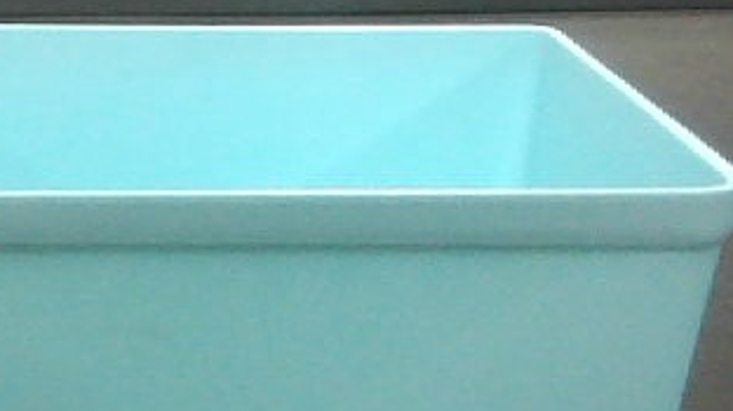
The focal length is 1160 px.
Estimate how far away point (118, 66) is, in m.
0.499
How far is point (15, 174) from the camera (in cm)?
51.5
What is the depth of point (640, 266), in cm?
27.9
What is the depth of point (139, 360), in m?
0.300
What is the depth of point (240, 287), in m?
0.290
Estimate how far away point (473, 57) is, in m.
0.490
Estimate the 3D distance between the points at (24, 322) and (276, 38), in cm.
24.4
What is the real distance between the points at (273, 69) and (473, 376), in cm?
24.1
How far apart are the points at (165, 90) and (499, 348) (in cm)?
25.6
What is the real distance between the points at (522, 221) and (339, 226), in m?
0.043
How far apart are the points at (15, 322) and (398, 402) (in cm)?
10.1
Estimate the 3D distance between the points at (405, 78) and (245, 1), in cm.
64.3
